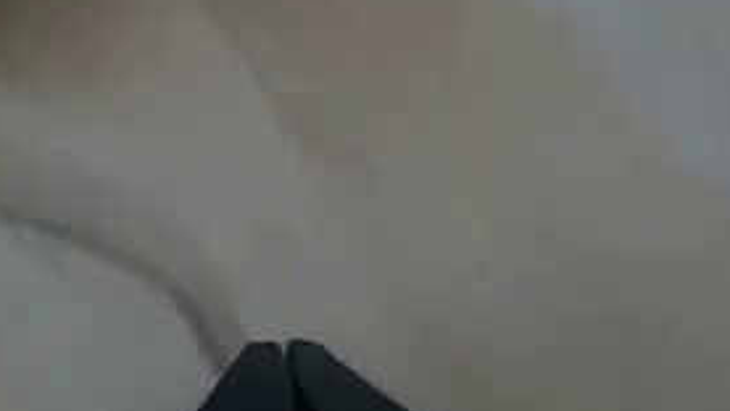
the surface at (557, 90) distance from the surface at (14, 191)	8.5 cm
distance from the surface at (720, 293) to the surface at (615, 25)	4.3 cm
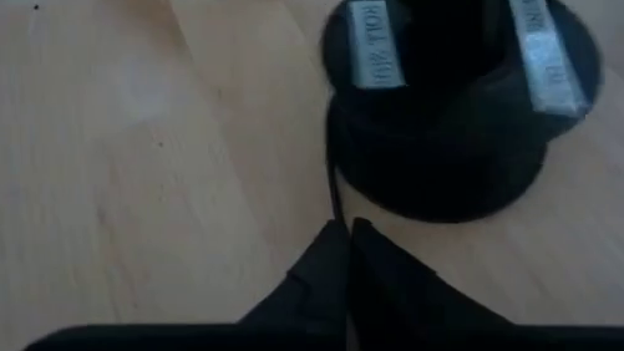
the round black puck near (463, 93) distance from the surface at (36, 227)	12.3 cm
distance from the surface at (133, 191) to the surface at (113, 154)	1.6 cm
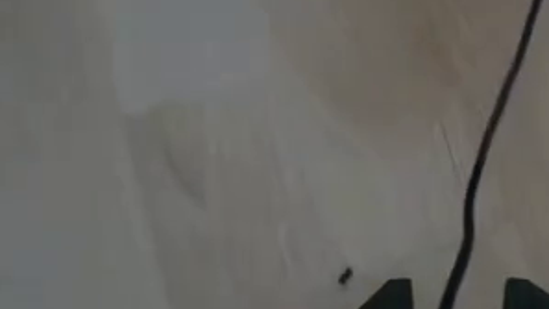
the surface at (24, 174) distance from the surface at (154, 261)	4.0 cm
distance from the surface at (461, 34) to the surface at (17, 137)	11.9 cm
